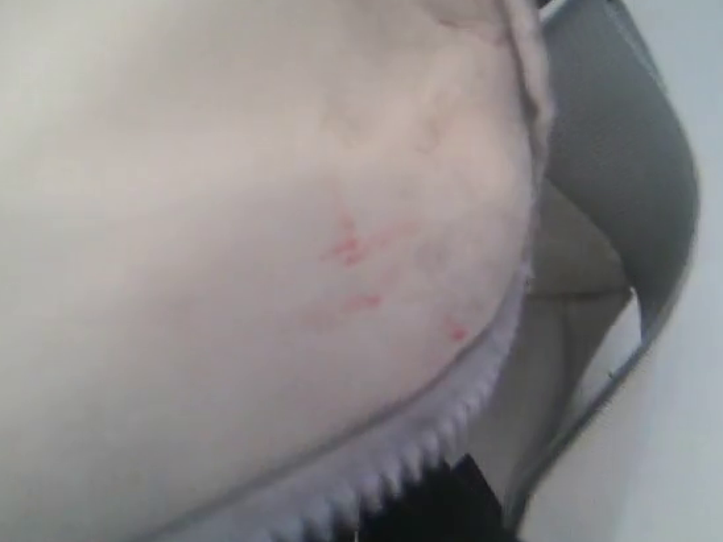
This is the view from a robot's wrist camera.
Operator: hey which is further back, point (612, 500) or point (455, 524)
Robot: Point (612, 500).
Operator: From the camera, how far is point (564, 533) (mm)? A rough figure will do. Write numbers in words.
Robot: One hundred ninety millimetres.
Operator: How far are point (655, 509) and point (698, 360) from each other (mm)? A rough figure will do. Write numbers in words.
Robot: Fifty millimetres.
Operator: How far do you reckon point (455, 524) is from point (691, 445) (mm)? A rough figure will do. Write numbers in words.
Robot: One hundred sixty millimetres.
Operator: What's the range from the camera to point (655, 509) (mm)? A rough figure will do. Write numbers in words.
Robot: One hundred ninety-six millimetres.
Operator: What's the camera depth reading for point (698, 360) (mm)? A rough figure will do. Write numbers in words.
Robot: Two hundred thirteen millimetres.
